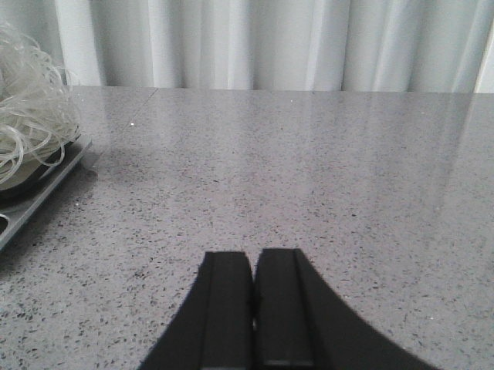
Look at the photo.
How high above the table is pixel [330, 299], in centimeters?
10.6
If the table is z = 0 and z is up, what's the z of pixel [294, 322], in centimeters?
10.3
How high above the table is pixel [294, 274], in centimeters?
10.1
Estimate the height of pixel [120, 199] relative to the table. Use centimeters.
0.0
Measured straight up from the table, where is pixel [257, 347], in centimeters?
10.1
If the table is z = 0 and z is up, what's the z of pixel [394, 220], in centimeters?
0.0
